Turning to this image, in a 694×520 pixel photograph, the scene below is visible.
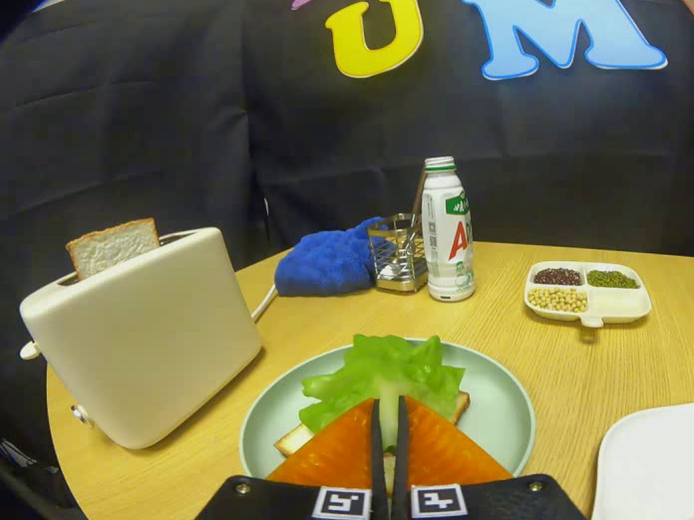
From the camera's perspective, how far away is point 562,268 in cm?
42.5

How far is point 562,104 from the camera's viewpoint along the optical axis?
41.8 cm

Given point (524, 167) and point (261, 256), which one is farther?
point (261, 256)

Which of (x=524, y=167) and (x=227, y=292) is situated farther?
(x=524, y=167)

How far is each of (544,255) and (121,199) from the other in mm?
1126

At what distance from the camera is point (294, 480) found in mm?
76

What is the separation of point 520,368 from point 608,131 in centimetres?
47.9

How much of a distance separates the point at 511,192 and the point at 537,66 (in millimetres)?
302

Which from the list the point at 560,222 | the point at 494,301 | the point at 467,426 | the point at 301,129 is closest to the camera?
the point at 467,426

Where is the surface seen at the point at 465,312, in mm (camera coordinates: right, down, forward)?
(148, 76, 389)

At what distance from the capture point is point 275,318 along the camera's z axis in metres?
0.473

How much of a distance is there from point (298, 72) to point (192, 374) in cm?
97.3

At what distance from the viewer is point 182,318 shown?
0.865 feet

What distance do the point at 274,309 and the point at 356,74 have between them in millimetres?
680

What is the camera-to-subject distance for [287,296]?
0.550 m

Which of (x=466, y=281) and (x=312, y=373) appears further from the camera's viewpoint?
(x=466, y=281)

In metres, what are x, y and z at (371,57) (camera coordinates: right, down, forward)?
(0.038, -0.582, 0.665)

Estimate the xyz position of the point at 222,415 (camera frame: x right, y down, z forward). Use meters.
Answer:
(-0.126, 0.169, 0.267)

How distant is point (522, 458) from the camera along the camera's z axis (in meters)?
0.139

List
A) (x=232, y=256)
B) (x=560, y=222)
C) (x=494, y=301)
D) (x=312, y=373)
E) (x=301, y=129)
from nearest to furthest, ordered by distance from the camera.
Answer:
(x=312, y=373), (x=494, y=301), (x=560, y=222), (x=301, y=129), (x=232, y=256)

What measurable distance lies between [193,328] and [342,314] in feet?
0.737

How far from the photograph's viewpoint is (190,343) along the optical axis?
269 millimetres

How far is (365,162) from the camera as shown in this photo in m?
0.800
